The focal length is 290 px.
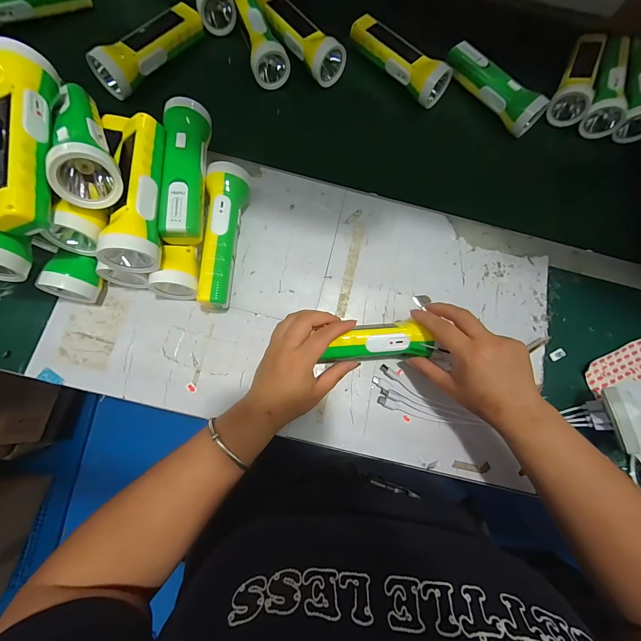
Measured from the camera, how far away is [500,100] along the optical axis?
1.435 ft

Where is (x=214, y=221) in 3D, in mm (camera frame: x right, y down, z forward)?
(-120, -112, 333)

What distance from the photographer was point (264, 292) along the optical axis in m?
0.369

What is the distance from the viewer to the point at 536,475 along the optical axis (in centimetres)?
26.2

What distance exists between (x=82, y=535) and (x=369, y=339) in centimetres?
30.3

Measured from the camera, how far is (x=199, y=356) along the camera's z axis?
347mm

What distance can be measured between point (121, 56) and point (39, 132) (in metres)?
0.205

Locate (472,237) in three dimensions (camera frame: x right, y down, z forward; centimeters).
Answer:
(21.1, -11.6, 40.9)

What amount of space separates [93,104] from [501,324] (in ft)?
1.779

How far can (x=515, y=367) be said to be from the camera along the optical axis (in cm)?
27.0

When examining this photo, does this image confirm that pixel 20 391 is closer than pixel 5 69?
No

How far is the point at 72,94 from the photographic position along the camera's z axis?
1.010ft

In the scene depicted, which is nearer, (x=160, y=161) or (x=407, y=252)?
(x=160, y=161)

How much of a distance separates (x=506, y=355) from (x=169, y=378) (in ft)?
1.156

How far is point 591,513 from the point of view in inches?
9.36

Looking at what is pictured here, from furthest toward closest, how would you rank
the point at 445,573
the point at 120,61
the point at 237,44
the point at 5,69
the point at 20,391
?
the point at 20,391, the point at 237,44, the point at 120,61, the point at 5,69, the point at 445,573

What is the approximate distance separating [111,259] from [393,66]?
1.550ft

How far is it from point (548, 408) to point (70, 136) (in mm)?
493

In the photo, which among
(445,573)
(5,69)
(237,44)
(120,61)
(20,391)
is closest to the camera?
(445,573)

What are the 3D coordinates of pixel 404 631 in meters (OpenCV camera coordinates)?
(0.048, 0.179, 0.170)

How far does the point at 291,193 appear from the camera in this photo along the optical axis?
1.310ft

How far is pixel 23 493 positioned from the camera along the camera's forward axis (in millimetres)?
830

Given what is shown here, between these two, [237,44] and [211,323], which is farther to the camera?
[237,44]
